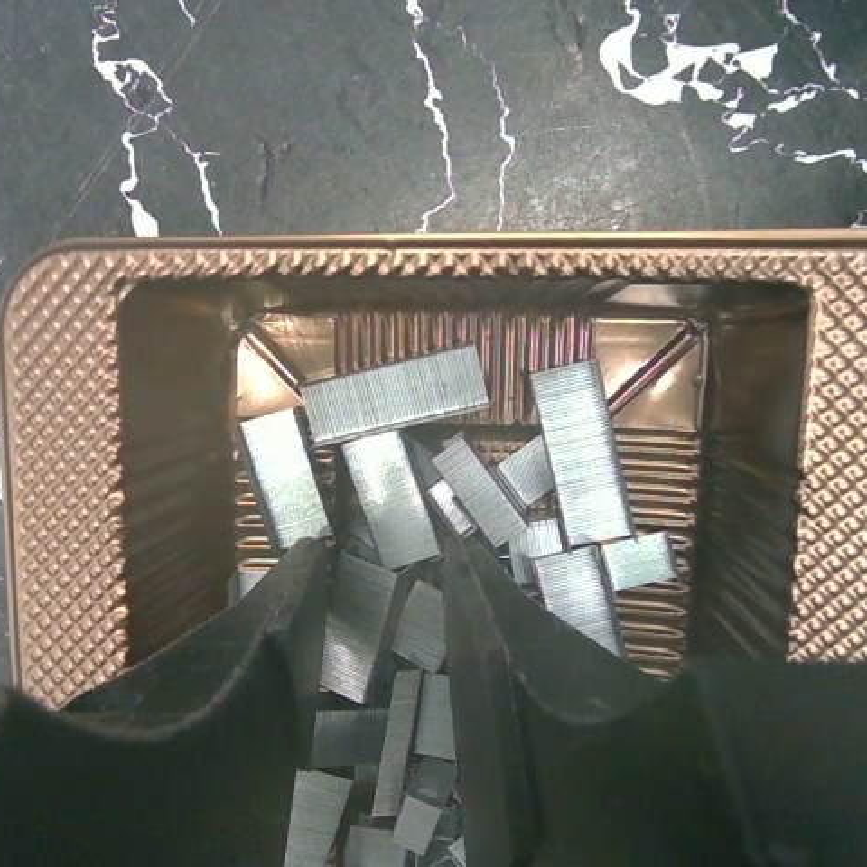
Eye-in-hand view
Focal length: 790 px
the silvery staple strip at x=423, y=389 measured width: 0.012 meters
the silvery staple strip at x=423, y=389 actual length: 0.034 meters
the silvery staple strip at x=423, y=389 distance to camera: 0.148 meters
